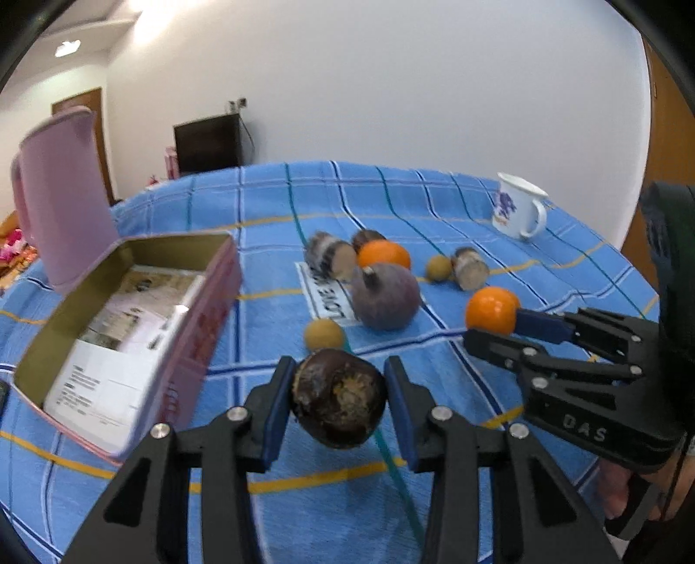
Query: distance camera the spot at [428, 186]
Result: approx. 42.0 centimetres
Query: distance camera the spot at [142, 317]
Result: approx. 18.9 centimetres
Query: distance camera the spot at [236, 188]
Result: approx. 35.6 centimetres
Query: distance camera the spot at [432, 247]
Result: approx. 31.2 centimetres
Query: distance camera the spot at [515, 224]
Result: approx. 36.5 centimetres
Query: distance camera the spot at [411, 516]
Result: approx. 9.4 centimetres
